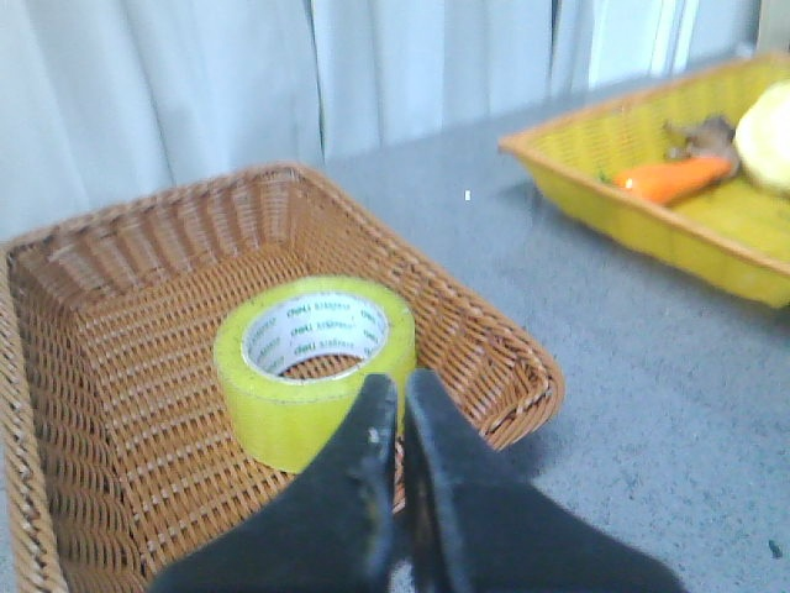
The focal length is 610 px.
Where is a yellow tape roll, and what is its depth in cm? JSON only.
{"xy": [284, 419], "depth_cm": 29.1}
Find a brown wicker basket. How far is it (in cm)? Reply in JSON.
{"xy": [127, 468], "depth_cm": 32.7}
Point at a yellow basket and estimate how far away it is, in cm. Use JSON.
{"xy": [607, 136], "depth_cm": 59.0}
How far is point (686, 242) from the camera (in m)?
0.42
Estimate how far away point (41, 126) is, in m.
0.53
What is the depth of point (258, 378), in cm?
30.1
